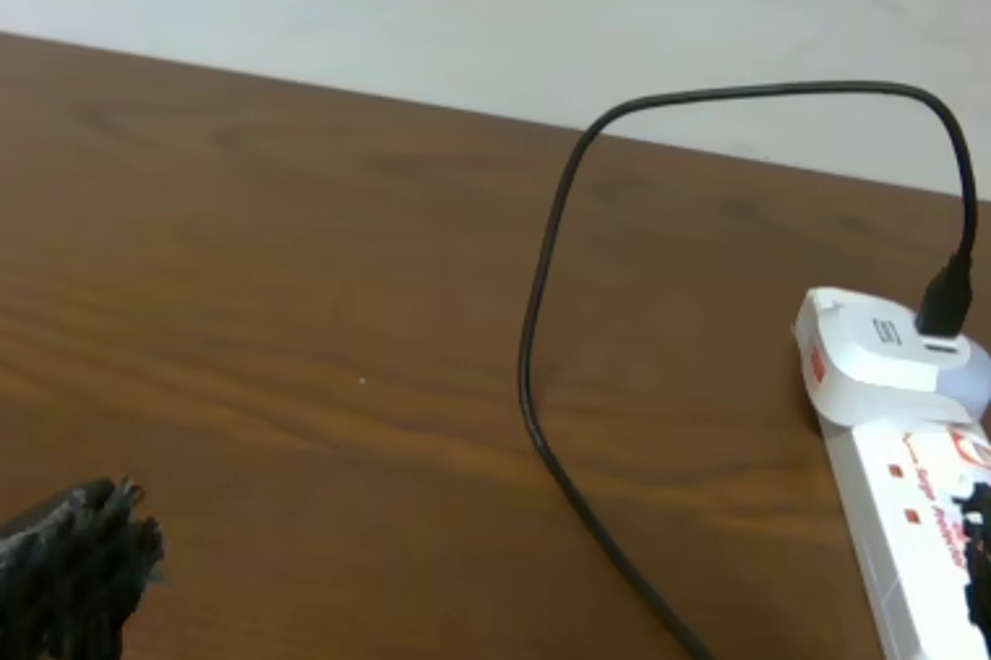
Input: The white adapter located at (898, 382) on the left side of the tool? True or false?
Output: False
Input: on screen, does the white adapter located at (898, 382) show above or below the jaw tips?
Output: Above
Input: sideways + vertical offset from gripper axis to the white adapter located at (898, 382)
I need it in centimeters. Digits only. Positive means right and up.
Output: [13.8, -11.4]
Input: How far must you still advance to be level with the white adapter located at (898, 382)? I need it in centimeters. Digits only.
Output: 20.5
